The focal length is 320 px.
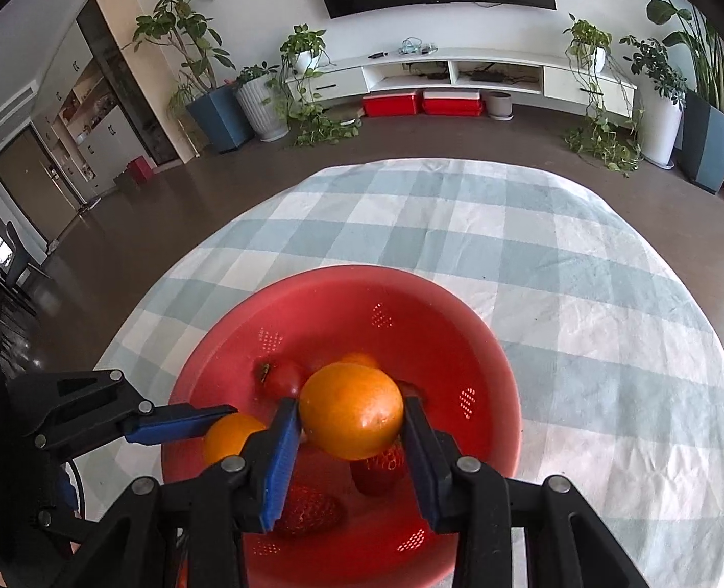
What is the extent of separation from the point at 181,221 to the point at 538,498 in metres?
1.955

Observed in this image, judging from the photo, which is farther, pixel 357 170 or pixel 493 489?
pixel 357 170

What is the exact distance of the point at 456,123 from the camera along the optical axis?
1.592 metres

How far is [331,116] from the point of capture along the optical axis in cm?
185.5

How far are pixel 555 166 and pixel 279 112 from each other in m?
1.676

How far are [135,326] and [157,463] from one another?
0.629 ft

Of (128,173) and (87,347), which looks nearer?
(87,347)

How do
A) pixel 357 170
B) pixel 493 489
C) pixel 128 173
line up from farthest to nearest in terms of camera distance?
pixel 128 173 > pixel 357 170 > pixel 493 489

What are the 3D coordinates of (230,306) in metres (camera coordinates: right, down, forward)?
(-0.129, 0.010, 0.288)

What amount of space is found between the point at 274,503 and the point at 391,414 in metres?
0.051

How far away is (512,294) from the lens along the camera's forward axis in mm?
224

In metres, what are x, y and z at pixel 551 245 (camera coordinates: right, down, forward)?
(0.173, -0.049, 0.248)

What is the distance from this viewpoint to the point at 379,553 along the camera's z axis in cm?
11.0

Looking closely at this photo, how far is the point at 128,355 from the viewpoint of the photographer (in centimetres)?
27.9

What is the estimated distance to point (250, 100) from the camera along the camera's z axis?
169.3cm

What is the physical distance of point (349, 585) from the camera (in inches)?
3.35

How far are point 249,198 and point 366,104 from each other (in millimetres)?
972

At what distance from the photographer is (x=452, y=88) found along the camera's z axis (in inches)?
61.59

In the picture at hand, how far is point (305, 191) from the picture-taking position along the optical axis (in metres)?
0.406

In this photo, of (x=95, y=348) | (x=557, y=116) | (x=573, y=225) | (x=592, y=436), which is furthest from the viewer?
(x=557, y=116)

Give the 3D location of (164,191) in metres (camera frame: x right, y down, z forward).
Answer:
(-1.585, -0.885, 2.090)

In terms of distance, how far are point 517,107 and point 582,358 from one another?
2188 millimetres
